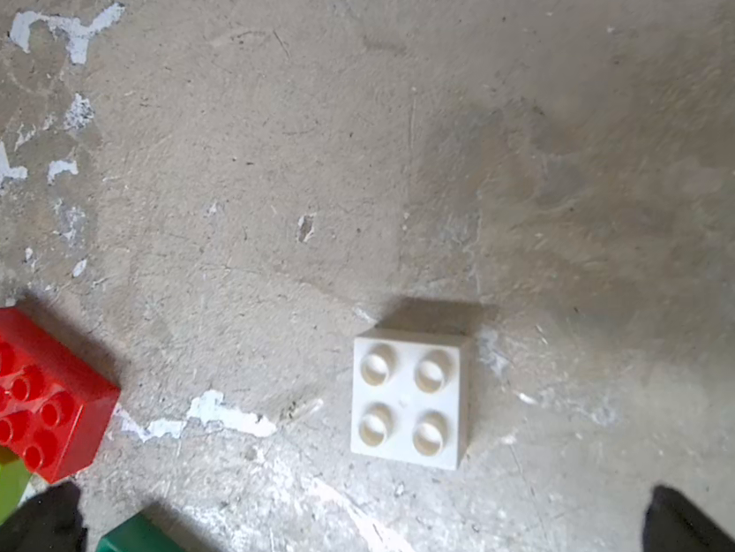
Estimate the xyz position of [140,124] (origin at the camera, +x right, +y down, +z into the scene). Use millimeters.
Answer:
(-89, -56, 226)

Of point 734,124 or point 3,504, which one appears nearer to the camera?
point 734,124

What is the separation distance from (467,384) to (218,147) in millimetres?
116

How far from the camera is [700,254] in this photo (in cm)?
17.0

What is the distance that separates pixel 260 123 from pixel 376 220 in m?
0.055

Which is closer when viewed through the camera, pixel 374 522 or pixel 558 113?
pixel 558 113

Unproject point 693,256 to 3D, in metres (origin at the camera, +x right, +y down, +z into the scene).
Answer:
(0.091, -0.006, 0.171)

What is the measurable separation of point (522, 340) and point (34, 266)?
0.641 ft

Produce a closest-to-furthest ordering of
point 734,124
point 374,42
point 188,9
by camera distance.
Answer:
1. point 734,124
2. point 374,42
3. point 188,9

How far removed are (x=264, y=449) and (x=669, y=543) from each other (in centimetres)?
14.7

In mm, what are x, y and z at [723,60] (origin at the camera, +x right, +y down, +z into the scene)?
(100, -57, 164)

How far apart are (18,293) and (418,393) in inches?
6.98

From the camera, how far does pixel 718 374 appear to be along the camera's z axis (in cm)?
17.1

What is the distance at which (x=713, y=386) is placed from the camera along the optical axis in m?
0.172

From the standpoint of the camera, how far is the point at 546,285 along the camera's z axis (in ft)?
0.601

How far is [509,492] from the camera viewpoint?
19.1 centimetres

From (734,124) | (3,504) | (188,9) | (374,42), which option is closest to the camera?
(734,124)

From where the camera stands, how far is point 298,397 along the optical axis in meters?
0.211

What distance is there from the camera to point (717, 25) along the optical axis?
0.537 feet

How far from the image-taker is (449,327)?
193mm

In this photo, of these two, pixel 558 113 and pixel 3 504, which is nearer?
pixel 558 113

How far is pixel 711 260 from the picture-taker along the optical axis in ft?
0.556

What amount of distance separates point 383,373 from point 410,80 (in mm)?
87
